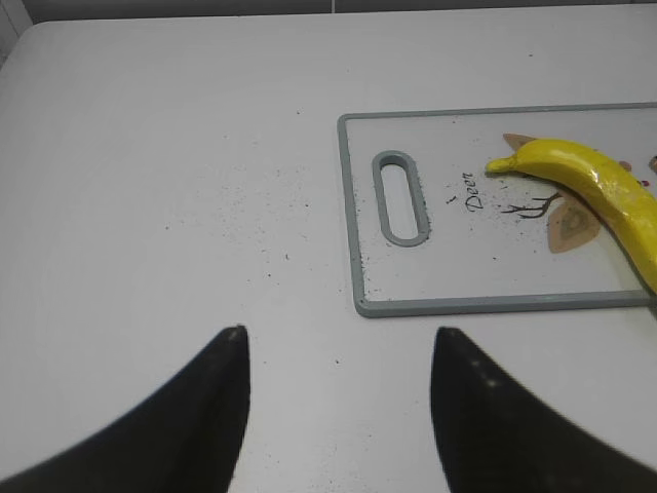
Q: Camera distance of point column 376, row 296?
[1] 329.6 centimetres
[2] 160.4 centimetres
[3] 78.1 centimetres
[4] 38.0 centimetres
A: [4]
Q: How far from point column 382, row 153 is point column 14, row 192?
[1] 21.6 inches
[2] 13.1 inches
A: [2]
